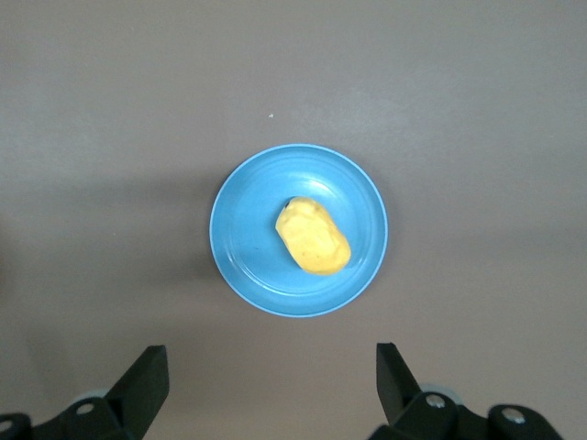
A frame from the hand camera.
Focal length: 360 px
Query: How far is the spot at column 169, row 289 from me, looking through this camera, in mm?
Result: 427 mm
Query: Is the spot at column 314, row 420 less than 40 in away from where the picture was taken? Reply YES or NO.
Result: YES
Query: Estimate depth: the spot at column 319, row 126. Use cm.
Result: 39.0 cm
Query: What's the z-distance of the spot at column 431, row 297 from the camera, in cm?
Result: 42.6 cm
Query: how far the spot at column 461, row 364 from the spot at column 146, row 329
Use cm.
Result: 39.7 cm
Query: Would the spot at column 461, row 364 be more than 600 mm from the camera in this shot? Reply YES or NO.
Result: NO
